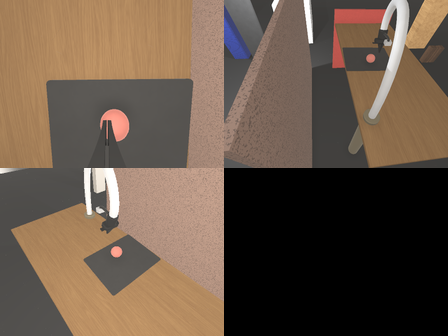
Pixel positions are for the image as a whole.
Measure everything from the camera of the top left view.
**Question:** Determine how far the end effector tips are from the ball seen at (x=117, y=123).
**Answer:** 0.094 m.

